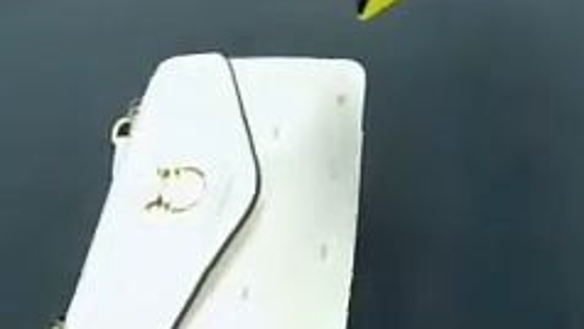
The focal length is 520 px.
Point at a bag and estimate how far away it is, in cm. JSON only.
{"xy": [209, 305], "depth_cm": 23.2}
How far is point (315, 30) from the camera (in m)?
0.400
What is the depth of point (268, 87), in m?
0.298
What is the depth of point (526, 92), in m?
0.353
